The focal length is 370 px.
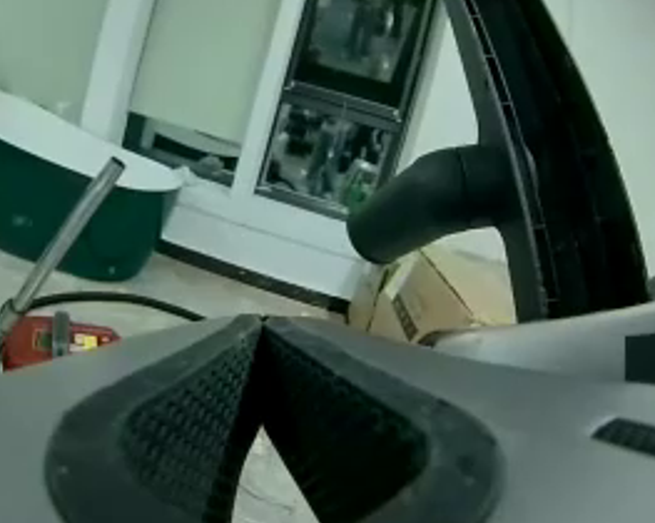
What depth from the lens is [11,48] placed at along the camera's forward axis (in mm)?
1614

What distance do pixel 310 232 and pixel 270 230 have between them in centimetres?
20.9

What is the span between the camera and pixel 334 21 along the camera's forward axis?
1801mm

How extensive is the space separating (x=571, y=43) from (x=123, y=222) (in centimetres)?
243.0

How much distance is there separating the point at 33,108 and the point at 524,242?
7.690 feet

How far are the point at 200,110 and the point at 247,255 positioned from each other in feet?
2.82

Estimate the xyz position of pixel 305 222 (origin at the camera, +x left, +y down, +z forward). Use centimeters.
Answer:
(11.4, -19.6, 198.1)

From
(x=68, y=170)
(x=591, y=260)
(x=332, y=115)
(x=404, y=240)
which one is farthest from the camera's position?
(x=332, y=115)

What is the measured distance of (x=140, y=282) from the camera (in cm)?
173.0

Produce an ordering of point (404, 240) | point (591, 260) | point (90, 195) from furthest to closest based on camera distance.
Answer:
point (90, 195) → point (404, 240) → point (591, 260)

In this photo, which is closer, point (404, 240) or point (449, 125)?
point (404, 240)

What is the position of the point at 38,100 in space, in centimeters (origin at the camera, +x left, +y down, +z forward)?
(179.7, -89.0, 176.3)

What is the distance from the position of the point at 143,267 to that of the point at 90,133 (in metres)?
0.83

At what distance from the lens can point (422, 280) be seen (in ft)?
3.96

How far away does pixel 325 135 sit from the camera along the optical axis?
6.862 feet

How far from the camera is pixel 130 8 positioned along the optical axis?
1512mm

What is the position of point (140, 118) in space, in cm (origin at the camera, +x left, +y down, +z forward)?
(121.6, -88.3, 212.5)

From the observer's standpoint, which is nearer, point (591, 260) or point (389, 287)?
point (591, 260)

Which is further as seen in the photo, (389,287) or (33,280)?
(389,287)

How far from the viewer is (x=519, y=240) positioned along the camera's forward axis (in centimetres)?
14.8

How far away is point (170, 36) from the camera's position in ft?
5.66

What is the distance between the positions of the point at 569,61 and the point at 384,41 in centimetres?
205.6

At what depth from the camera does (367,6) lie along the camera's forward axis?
1.77 m
